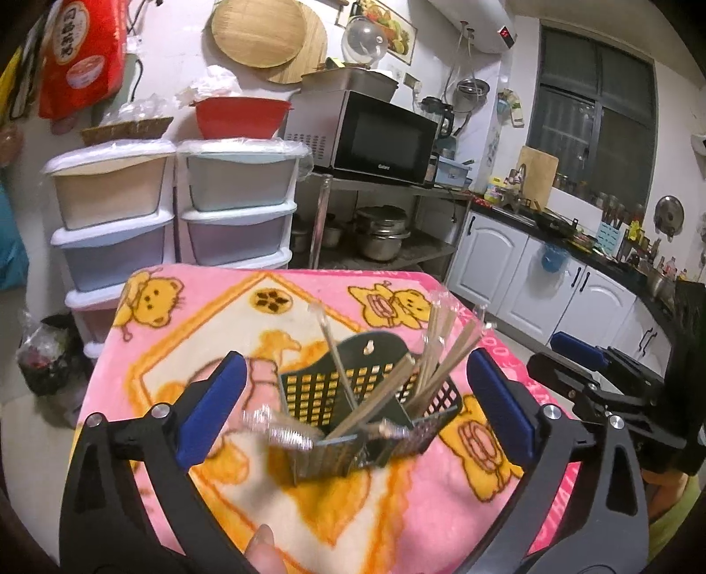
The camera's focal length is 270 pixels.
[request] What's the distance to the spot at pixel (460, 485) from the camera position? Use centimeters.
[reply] Depth: 25.2 centimeters.
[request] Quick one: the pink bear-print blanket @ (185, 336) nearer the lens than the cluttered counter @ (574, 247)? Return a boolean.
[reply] True
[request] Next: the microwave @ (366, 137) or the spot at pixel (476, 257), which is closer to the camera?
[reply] The microwave @ (366, 137).
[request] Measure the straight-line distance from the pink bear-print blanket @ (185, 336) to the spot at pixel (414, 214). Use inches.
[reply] Around 67.4 inches.
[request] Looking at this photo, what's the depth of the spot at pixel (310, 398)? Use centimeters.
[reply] About 26.4 centimeters from the camera.
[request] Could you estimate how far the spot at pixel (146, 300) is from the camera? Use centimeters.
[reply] The spot at pixel (146, 300) sits about 42.9 centimeters away.
